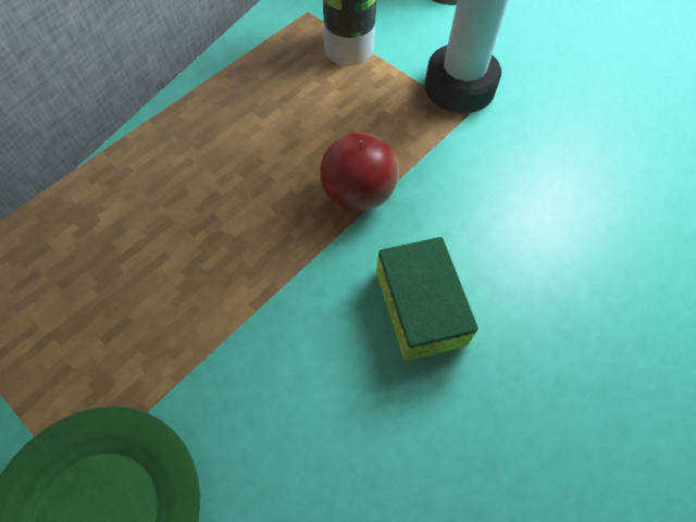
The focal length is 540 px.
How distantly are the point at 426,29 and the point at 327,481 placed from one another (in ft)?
1.772

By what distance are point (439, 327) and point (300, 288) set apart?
0.137 metres

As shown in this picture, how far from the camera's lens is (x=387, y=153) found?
497 mm

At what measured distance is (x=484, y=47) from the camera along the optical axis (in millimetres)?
545

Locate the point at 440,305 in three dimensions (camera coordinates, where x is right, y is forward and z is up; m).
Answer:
(0.078, 0.450, -0.037)

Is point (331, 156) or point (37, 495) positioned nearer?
point (37, 495)

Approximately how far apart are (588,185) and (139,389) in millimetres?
481

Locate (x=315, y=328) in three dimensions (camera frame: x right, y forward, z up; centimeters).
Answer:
(-2.9, 48.1, -6.1)

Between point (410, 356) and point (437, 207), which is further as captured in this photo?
point (437, 207)

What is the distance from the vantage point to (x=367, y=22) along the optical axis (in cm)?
59.5

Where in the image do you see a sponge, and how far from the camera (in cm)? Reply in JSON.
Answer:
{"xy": [424, 298], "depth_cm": 45.3}

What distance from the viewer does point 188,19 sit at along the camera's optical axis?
1.039 m

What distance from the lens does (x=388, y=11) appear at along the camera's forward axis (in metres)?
0.689

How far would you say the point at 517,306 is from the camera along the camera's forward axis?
49.6 cm

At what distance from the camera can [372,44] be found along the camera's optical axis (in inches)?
25.01

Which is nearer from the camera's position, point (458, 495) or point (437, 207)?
point (458, 495)

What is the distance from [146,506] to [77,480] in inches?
2.32

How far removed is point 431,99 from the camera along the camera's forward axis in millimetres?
610
